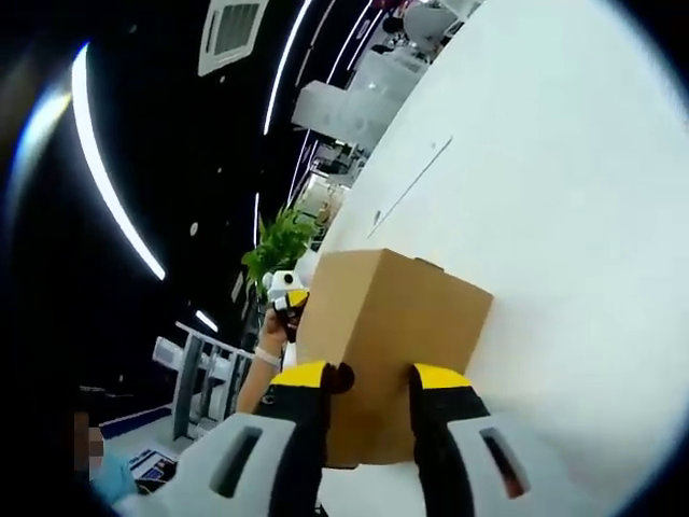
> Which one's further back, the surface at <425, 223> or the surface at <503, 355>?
Of the two, the surface at <425, 223> and the surface at <503, 355>, the farther is the surface at <425, 223>.
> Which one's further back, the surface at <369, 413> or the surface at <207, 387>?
Of the two, the surface at <369, 413> and the surface at <207, 387>, the farther is the surface at <207, 387>.
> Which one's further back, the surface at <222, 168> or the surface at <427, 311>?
Of the two, the surface at <222, 168> and the surface at <427, 311>, the farther is the surface at <222, 168>.
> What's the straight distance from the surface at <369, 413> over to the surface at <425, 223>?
The estimated distance from the surface at <425, 223> to the surface at <369, 413> is 28.6 cm.
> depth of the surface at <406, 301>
From where the picture was taken, the surface at <406, 301> is about 12.5 cm away.
